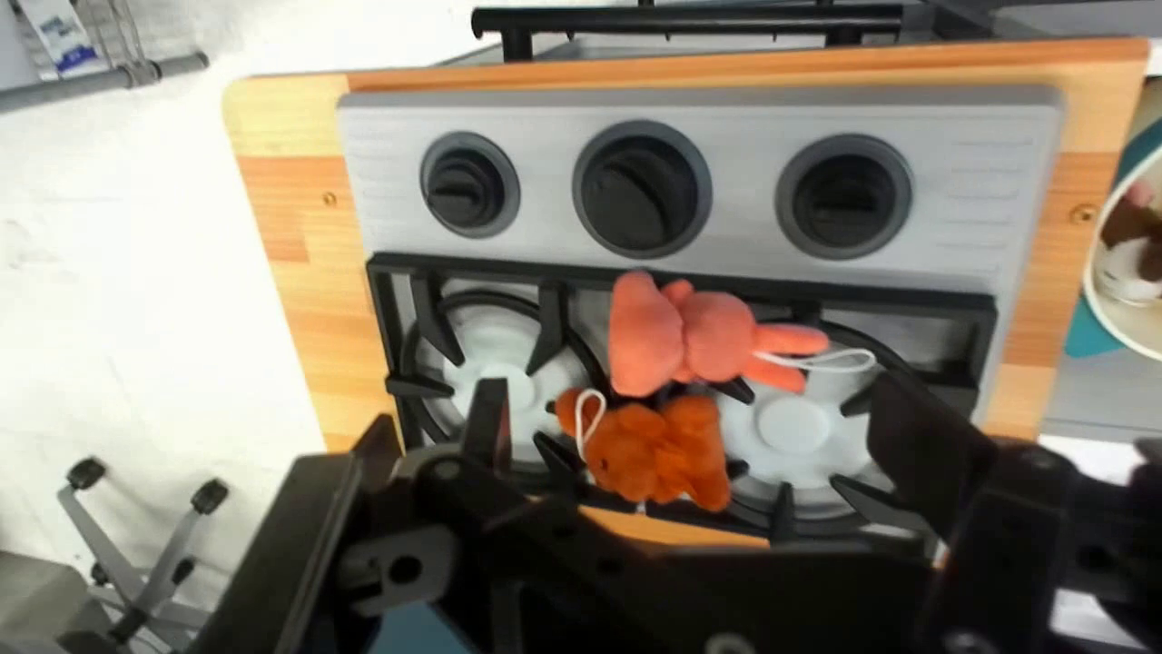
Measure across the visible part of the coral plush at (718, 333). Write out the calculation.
Real size: about 8.1 cm
Edge pixels: (610, 333), (822, 333)
Size in the image = 822 - 610 = 212 px
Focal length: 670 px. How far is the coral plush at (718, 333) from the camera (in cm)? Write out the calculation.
Distance from the camera = focal length * real size / size in the image = 670 * 8.1 / 212 = 25.6 cm
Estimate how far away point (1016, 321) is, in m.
0.273
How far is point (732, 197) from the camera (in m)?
0.269
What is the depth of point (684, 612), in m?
0.074
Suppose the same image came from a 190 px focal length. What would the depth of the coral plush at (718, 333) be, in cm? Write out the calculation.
Distance from the camera = focal length * real size / size in the image = 190 * 8.1 / 212 = 7.3 cm
